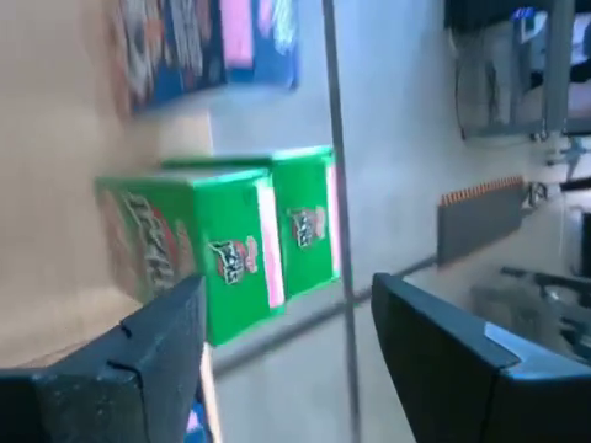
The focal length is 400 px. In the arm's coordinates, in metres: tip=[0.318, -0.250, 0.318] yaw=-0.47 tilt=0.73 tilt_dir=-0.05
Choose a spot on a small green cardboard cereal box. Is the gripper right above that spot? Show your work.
Small green cardboard cereal box: pixel (217, 247)
Spot straight below the gripper: (93, 231)
Gap right in the picture ≈ 0.011 m
Gap up in the picture ≈ 0.003 m
Picture right, in the arm's axes = (cos(yaw), sin(yaw)) = (cos(-0.47), sin(-0.47)) = (0.892, -0.453)
Picture up, in the arm's axes = (-sin(yaw), cos(yaw)) = (0.453, 0.892)
Move = gap right × picture right + gap up × picture up = 0.011 × (0.892, -0.453) + 0.003 × (0.453, 0.892) = (0.011, -0.002) m
Goal = tip + move = (0.318, -0.250) + (0.011, -0.002) = (0.329, -0.252) m
Length of the move = √(0.011² + (-0.002)²) = 0.011 m
Lined up (within 0.02 m)? 0.011 < 0.02, so yes
